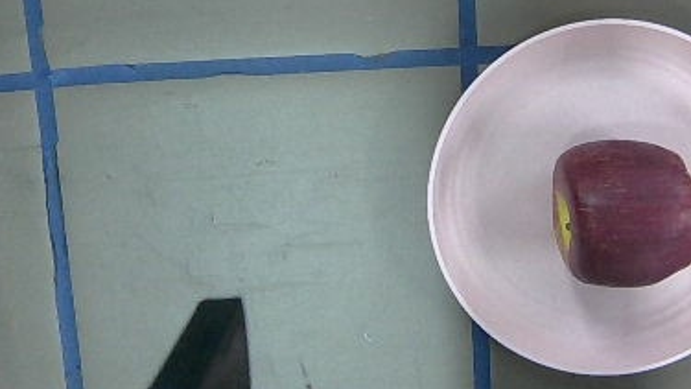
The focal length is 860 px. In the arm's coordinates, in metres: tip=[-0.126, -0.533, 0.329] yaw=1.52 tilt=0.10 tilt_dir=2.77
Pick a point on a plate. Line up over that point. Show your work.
Plate: at (594, 80)
Where the gripper would land: (459, 121)
Offset right in the picture ~ 0.076 m
Offset up in the picture ~ 0.020 m
Picture right, in the arm's axes = (cos(yaw), sin(yaw)) = (cos(1.52), sin(1.52)) = (0.051, 0.999)
Picture up, in the arm's axes = (-sin(yaw), cos(yaw)) = (-0.999, 0.051)
Move = offset right * picture right + offset up * picture up = 0.076 * (0.051, 0.999) + 0.020 * (-0.999, 0.051) = (-0.016, 0.077) m
New position = tip + move = (-0.126, -0.533) + (-0.016, 0.077) = (-0.142, -0.456) m
Length of the move = sqrt((-0.016)**2 + 0.077**2) = 0.079 m
Lined up to begin with (within 0.02 m)? 0.079 >= 0.02, so no
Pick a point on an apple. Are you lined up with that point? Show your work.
Apple: at (625, 200)
Where the gripper would land: (459, 121)
Offset right in the picture ~ 0.078 m
Offset up in the picture ~ -0.033 m
Picture right, in the arm's axes = (cos(yaw), sin(yaw)) = (cos(1.52), sin(1.52)) = (0.051, 0.999)
Picture up, in the arm's axes = (-sin(yaw), cos(yaw)) = (-0.999, 0.051)
Move = offset right * picture right + offset up * picture up = 0.078 * (0.051, 0.999) + (-0.033) * (-0.999, 0.051) = (0.037, 0.076) m
New position = tip + move = (-0.126, -0.533) + (0.037, 0.076) = (-0.089, -0.457) m
Length of the move = sqrt(0.037**2 + 0.076**2) = 0.085 m
Lined up (within 0.02 m)? 0.085 >= 0.02, so no
